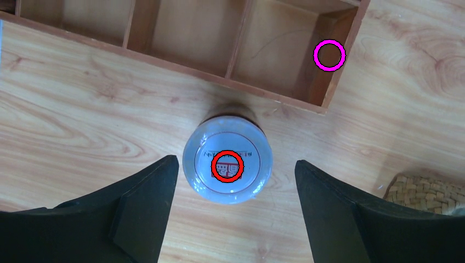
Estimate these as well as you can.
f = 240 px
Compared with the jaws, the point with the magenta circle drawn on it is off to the right.
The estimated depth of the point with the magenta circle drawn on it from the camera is 212 mm.
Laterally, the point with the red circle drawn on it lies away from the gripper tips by 5 mm left.
